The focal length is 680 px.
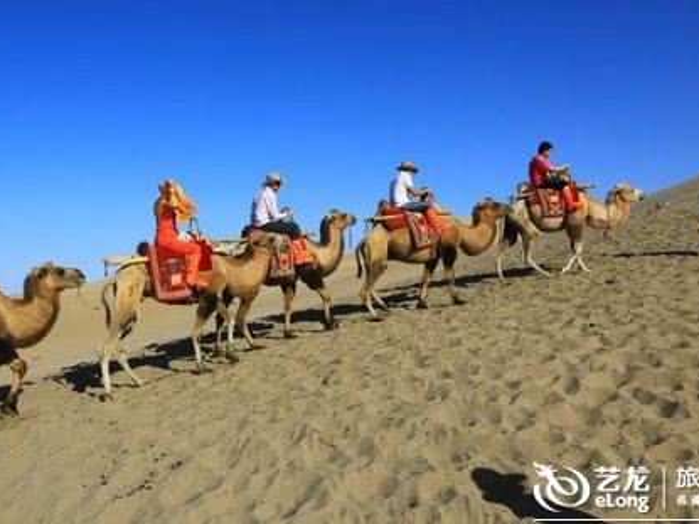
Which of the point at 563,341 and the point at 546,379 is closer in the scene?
the point at 546,379

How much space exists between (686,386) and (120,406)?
7.28 meters

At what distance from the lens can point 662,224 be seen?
2300 centimetres

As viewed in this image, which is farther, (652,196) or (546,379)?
(652,196)

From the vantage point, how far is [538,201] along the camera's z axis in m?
15.8

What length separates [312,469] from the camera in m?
6.28

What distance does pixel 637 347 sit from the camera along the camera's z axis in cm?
827

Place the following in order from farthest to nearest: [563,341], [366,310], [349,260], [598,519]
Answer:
1. [349,260]
2. [366,310]
3. [563,341]
4. [598,519]

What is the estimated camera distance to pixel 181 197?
10714 mm

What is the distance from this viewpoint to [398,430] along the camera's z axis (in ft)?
22.1

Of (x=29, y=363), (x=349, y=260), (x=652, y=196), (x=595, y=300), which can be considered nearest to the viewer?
(x=595, y=300)

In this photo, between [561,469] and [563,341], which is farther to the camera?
[563,341]

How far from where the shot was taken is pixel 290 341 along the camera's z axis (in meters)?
12.7

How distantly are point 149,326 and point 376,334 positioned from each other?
1480 centimetres

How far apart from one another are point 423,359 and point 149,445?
12.0 feet

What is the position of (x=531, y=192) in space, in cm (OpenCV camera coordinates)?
(413, -158, 1589)

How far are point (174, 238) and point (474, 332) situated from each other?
16.0ft

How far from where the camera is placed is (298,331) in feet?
45.4

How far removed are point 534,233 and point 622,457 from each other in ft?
35.9

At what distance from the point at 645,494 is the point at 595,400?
66.2 inches

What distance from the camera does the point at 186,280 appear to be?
10.8 metres

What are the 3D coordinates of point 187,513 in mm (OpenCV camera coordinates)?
(-1413, 2192, 5857)

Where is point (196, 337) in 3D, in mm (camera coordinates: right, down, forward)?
(-2554, 1263, 11178)
